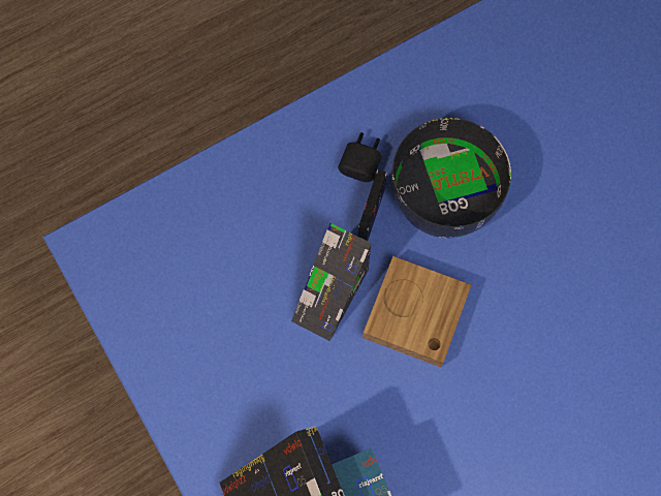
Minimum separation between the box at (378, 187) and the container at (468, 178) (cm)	0.5 cm
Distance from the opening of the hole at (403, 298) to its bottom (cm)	0.3 cm
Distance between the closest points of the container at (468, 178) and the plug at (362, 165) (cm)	1.9 cm
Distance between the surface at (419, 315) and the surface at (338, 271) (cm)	9.7 cm
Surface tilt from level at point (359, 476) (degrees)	0°
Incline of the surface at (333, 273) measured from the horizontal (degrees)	45°
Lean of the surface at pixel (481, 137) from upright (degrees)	4°
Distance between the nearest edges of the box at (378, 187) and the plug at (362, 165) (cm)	0.5 cm
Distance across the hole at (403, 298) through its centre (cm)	4.1 cm
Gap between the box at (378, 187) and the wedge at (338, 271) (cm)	2.1 cm
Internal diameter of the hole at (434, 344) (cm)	1.3 cm
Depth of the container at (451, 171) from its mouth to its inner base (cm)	4.9 cm
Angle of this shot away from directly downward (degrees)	19°
